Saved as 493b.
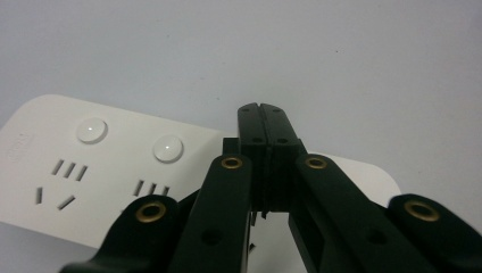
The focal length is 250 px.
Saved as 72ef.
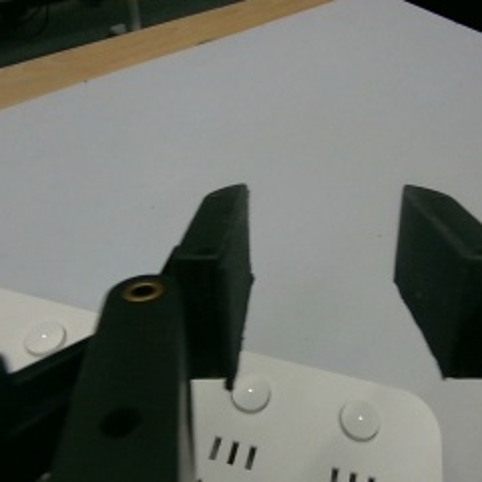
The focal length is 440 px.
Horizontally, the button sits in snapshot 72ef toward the right.
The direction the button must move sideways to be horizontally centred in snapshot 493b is right.
